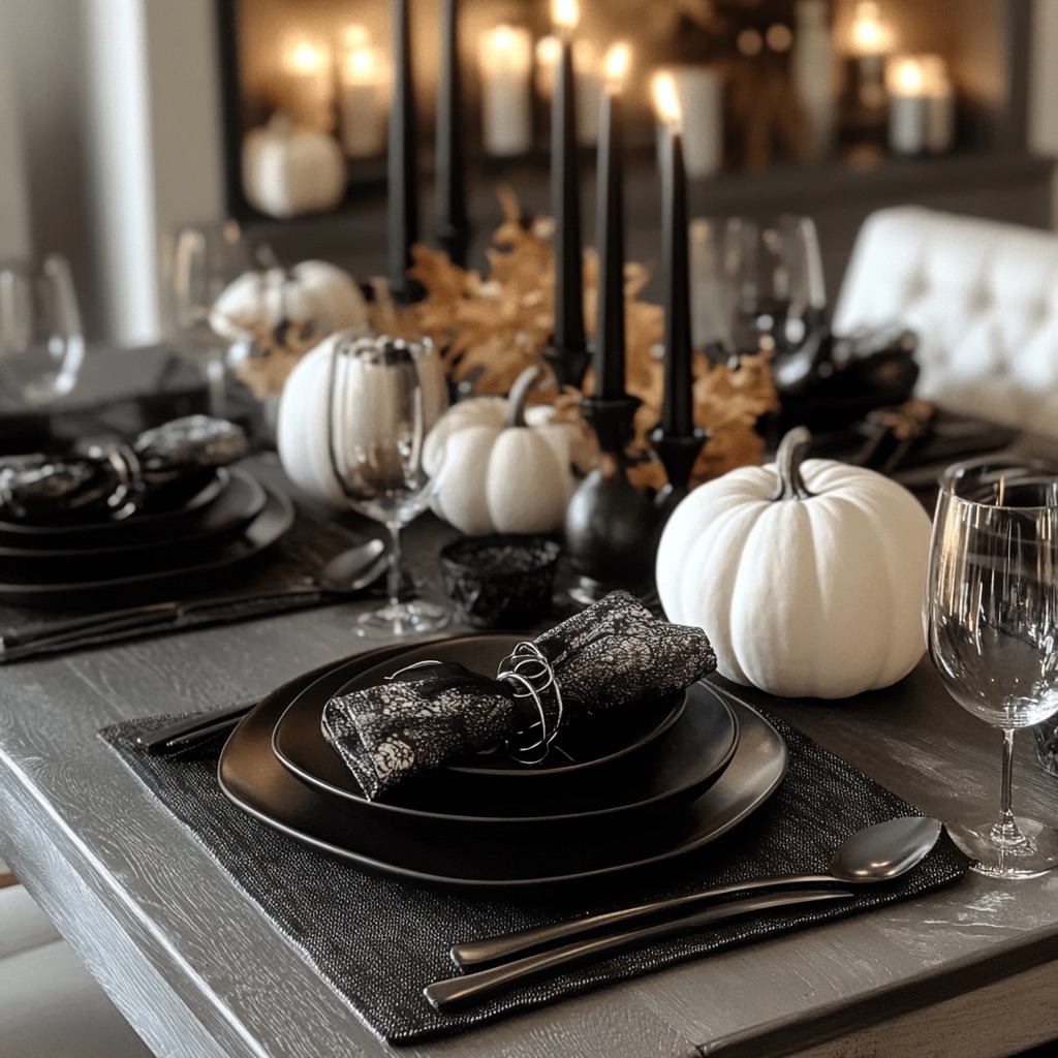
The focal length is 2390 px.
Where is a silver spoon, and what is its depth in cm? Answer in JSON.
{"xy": [845, 867], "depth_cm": 103.7}
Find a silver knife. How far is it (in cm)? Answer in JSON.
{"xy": [610, 942], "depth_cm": 98.2}
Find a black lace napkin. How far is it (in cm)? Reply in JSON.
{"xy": [514, 699], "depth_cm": 108.3}
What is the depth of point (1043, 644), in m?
1.040
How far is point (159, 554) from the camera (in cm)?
143.9
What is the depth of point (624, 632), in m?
1.122
